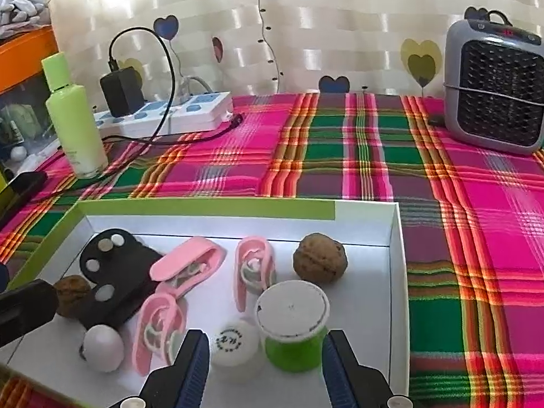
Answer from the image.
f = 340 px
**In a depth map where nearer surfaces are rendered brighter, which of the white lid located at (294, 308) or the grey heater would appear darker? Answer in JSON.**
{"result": "the grey heater"}

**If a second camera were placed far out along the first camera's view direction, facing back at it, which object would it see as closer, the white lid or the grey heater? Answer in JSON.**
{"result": "the grey heater"}

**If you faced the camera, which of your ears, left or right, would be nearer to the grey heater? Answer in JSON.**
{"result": "left"}

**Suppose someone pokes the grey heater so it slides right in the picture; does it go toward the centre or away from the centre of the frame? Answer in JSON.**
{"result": "away from the centre"}

